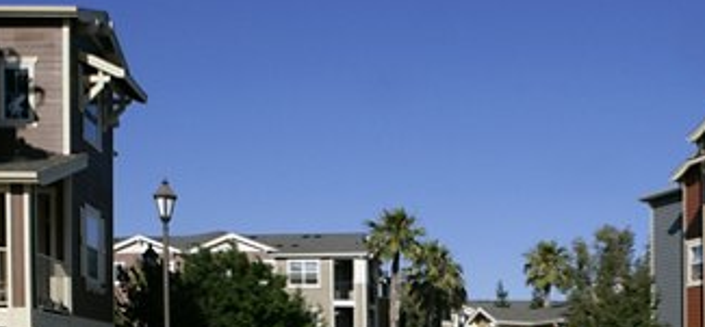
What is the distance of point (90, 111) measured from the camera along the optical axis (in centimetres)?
2943

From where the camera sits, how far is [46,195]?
2695 centimetres

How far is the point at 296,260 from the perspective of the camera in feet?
257

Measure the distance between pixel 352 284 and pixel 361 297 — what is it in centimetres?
103

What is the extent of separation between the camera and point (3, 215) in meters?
26.4

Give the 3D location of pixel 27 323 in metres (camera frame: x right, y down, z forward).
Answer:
(-6.08, 3.01, 23.18)

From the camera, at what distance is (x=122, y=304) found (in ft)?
138

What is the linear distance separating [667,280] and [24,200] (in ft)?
85.9

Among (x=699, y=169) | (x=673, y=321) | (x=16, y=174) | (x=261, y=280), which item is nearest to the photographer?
(x=16, y=174)

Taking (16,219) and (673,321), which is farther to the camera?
(673,321)

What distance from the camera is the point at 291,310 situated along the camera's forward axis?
62.9 metres

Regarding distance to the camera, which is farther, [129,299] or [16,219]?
[129,299]

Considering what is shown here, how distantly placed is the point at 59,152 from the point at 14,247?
3.95 m

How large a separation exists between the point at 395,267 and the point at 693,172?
42.8 metres

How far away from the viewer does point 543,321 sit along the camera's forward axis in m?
66.0

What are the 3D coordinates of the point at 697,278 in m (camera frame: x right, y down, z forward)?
(10.56, 3.51, 36.96)

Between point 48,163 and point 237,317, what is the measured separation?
36961 mm

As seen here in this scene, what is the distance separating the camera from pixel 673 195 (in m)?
40.5

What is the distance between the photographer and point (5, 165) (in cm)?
2386

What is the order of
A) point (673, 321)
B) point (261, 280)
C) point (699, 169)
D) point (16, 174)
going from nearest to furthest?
1. point (16, 174)
2. point (699, 169)
3. point (673, 321)
4. point (261, 280)

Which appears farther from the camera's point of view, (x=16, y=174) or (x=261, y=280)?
(x=261, y=280)

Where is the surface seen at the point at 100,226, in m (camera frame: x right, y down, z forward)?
(-6.16, 1.55, 30.41)

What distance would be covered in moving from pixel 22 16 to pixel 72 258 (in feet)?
17.6
